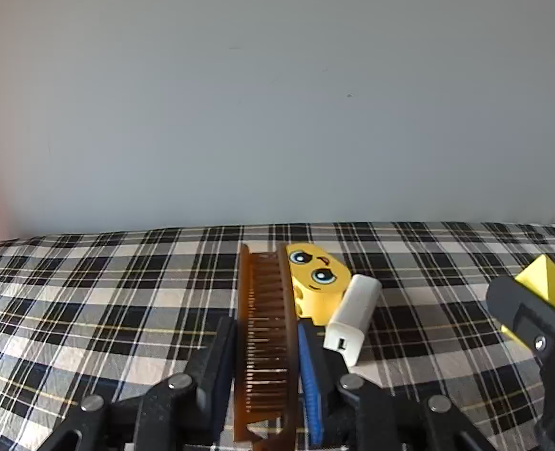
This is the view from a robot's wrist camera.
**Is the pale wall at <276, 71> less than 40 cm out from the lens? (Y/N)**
Y

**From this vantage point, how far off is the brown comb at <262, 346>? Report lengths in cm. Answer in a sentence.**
Relative to the camera, the brown comb at <262, 346> sits at a depth of 10.5 cm.

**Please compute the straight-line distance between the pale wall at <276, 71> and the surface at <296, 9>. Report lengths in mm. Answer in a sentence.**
The surface at <296, 9> lies at a distance from the pale wall at <276, 71> of about 71 mm.

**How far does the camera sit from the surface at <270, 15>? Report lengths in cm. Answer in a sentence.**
The camera sees the surface at <270, 15> at a depth of 23.1 cm.

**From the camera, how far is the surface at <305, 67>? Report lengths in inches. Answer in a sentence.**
Measured from the camera, the surface at <305, 67> is 10.1 in away.

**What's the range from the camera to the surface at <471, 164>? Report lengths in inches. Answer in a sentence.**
From the viewpoint of this photo, the surface at <471, 164> is 11.6 in away.

